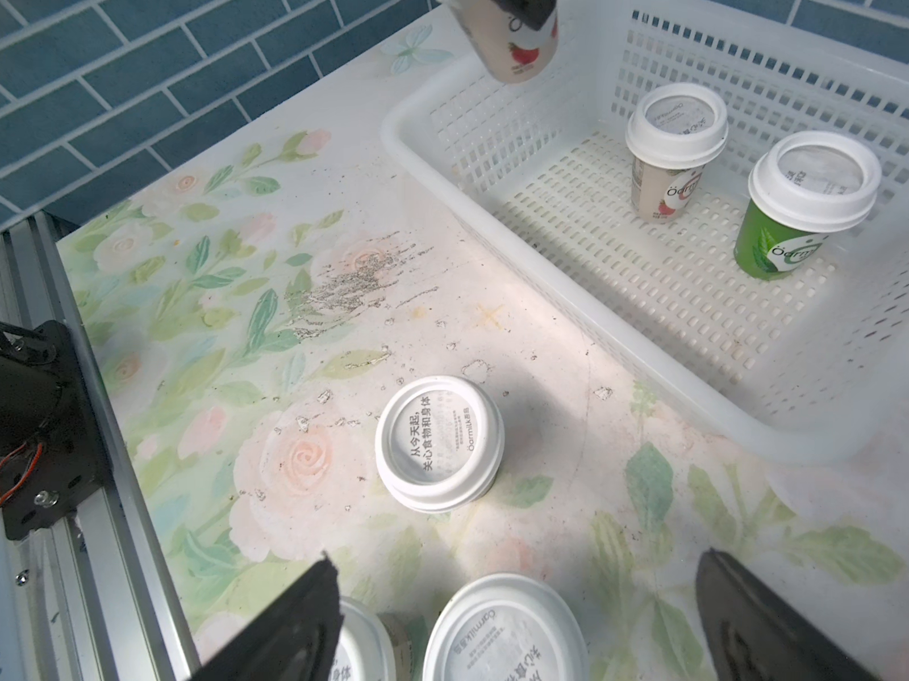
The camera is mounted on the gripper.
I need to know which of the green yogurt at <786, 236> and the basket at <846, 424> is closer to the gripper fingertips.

The basket.

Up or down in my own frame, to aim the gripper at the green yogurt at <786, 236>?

Up.

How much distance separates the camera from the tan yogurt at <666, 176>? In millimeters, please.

287 mm.

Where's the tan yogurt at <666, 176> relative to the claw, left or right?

Right.

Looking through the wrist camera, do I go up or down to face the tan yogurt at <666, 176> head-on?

Up.

